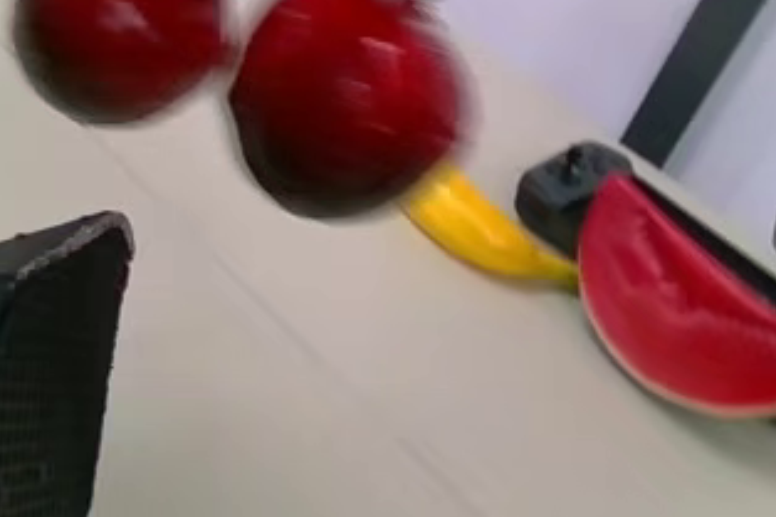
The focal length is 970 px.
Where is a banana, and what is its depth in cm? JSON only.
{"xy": [460, 209], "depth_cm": 49.3}
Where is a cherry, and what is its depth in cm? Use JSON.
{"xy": [347, 100], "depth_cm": 9.6}
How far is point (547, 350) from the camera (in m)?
0.450
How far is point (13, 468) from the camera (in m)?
0.068
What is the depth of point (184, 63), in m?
0.110
